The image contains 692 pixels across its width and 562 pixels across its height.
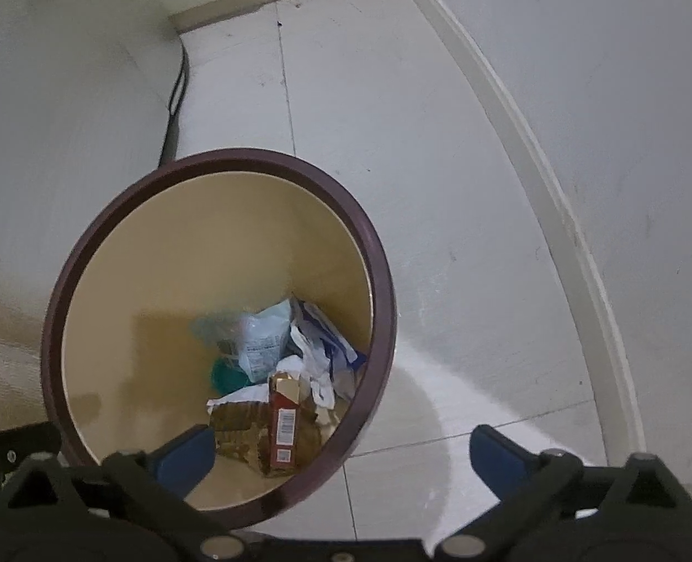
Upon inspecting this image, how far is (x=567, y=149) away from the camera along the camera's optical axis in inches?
15.78

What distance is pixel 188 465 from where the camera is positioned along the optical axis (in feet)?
0.343

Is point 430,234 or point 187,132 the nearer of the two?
point 430,234

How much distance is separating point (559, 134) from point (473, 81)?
0.256m

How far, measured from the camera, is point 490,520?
58mm

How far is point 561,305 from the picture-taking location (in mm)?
458

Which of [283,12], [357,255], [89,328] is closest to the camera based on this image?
[357,255]

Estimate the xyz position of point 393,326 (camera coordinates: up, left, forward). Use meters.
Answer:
(-0.024, -0.025, 0.211)

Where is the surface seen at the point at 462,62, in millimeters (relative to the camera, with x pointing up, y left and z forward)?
(381, -197, 616)

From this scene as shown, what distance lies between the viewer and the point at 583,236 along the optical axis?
1.346 feet

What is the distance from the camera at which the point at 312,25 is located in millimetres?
749

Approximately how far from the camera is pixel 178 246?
328mm

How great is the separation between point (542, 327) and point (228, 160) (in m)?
0.389

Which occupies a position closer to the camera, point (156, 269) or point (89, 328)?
point (89, 328)

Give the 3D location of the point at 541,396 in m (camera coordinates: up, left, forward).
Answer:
(-0.128, -0.226, 0.420)

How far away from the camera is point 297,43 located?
726 mm

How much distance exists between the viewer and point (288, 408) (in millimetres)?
366

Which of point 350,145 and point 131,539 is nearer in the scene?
point 131,539

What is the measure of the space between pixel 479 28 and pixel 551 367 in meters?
0.499

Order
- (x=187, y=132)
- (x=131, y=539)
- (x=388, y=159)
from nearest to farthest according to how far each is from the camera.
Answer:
(x=131, y=539) < (x=388, y=159) < (x=187, y=132)

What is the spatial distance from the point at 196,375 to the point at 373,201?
12.51 inches

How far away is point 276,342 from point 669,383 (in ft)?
1.308

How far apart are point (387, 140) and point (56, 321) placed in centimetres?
49.9
